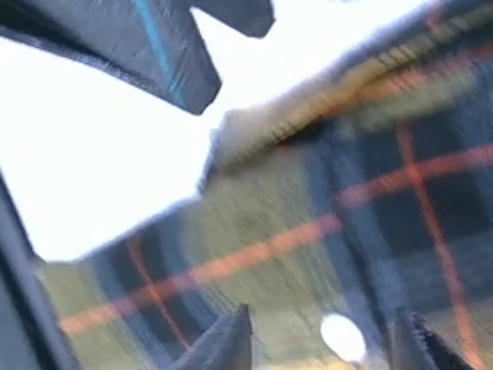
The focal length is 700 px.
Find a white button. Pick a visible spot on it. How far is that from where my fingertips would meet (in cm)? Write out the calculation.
Where the fingertips would meet: at (321, 328), depth ~ 14.9 cm
White button: at (340, 331), depth ~ 20.5 cm
Forward = object depth - fingertip depth = 20.5 - 14.9 = 5.6 cm
Right of the fingertips ~ 0.5 cm
Down from the fingertips ~ 0.9 cm
Straight-line distance = sqrt(forward**2 + right**2 + down**2) = sqrt(5.6**2 + 0.5**2 + 0.9**2) = 5.7 cm
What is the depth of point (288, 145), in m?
0.219
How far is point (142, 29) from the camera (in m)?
0.164
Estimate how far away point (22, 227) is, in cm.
36.6
